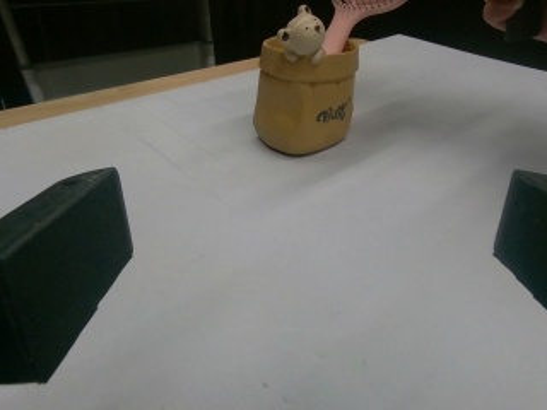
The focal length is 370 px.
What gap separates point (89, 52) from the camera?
149.8 centimetres

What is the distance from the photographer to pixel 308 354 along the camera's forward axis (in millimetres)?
159

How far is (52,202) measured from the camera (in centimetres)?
7.1

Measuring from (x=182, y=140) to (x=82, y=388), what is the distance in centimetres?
20.8

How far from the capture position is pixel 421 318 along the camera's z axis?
17.4 cm

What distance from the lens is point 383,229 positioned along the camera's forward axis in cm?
22.7

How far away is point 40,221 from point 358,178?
0.772 feet

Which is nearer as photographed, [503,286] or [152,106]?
[503,286]

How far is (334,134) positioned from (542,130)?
231mm

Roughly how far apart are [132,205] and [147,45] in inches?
62.85

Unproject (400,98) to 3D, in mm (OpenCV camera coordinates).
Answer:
(144, -121, 411)

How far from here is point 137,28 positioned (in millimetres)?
1557

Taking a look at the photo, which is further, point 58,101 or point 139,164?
point 58,101

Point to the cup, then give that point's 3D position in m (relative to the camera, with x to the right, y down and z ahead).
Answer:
(305, 98), at (0.023, -0.078, 0.269)

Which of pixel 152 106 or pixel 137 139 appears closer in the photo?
pixel 137 139

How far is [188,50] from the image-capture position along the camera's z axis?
1710mm

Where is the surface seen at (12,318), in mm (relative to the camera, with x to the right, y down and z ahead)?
(-38, 17, 56)

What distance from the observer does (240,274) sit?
0.641ft
